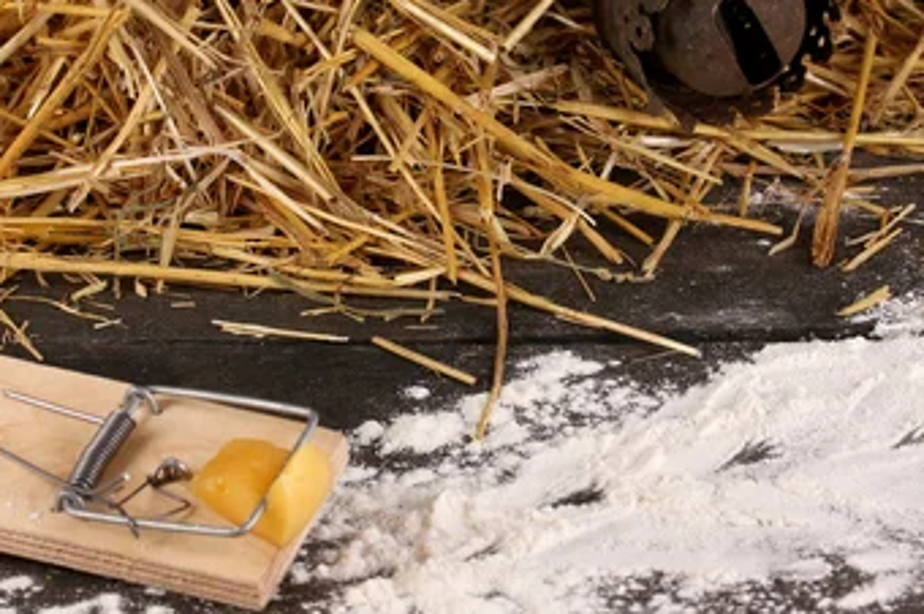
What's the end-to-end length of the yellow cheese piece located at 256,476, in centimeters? 2.7 cm
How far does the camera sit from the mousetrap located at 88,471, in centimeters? 64.3 cm
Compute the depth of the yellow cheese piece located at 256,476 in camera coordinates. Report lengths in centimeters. 63.9 cm
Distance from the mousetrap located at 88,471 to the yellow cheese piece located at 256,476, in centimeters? 3.5 cm
